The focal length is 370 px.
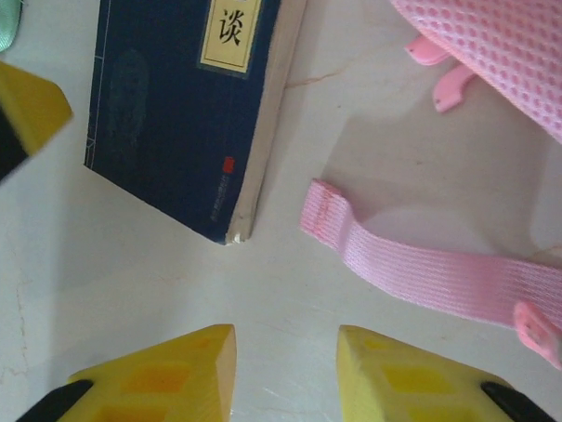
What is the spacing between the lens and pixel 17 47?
27.0 cm

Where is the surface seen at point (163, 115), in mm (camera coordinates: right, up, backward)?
(-61, 49, -189)

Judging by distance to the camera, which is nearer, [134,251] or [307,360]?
[307,360]

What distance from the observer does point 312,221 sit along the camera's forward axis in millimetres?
165

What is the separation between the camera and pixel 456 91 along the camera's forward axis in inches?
5.05

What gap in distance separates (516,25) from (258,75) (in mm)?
93

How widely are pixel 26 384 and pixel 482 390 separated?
1.359ft

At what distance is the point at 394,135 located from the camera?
5.62 inches

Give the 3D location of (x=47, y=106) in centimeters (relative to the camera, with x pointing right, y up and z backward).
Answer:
(-9.0, 4.1, -14.0)

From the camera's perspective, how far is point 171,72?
18.2 centimetres

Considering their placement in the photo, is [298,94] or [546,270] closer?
[546,270]

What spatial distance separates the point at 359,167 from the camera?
15.2cm

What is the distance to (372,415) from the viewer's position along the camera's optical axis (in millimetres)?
61

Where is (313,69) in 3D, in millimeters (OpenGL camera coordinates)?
(14, 61, -156)

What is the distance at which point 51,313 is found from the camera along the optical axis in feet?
0.983

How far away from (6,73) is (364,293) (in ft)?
0.517

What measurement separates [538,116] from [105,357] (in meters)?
0.294

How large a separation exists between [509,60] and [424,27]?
0.087 feet

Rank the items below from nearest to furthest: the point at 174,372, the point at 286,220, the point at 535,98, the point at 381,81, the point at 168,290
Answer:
the point at 174,372, the point at 535,98, the point at 381,81, the point at 286,220, the point at 168,290

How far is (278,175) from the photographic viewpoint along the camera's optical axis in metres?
0.172

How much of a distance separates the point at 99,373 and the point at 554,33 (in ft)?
0.445

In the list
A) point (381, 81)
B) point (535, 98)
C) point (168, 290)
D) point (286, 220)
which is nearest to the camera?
point (535, 98)

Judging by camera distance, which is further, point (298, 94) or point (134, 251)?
point (134, 251)
